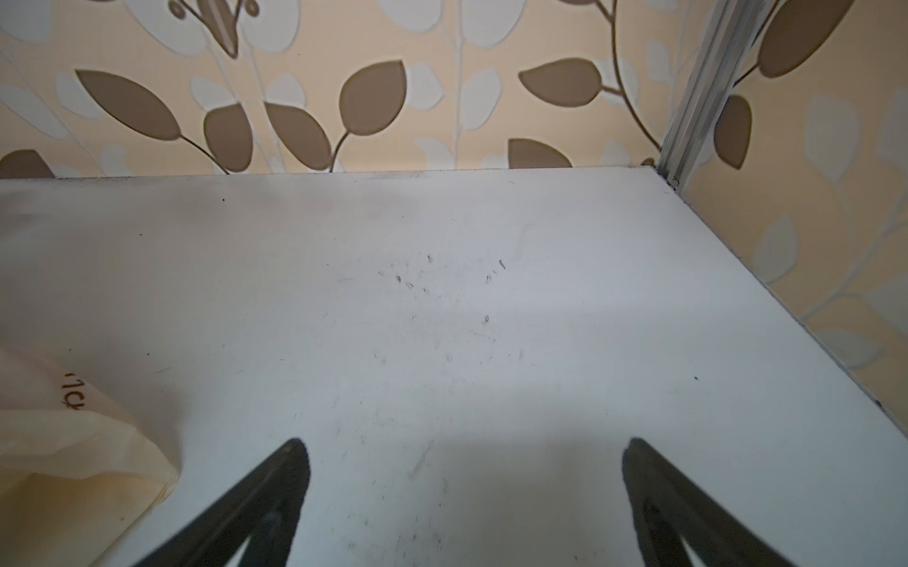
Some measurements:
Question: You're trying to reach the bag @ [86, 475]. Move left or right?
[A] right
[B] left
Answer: B

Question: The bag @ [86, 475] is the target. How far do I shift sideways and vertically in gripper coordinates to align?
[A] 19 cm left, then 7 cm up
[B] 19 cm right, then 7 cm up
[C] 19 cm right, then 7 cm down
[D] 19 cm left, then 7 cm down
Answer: D

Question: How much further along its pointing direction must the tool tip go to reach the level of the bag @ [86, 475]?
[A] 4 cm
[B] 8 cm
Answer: A

